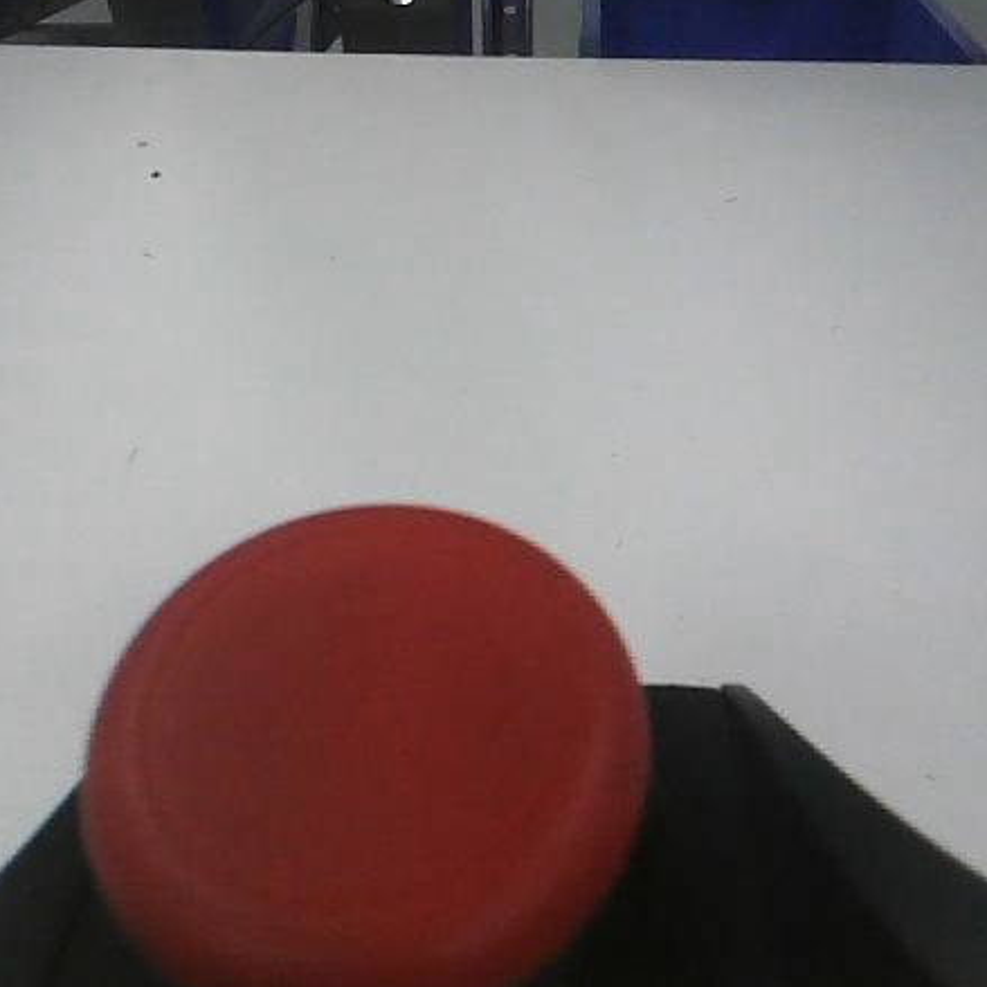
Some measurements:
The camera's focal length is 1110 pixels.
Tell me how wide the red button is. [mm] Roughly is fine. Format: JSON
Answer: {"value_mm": 41}
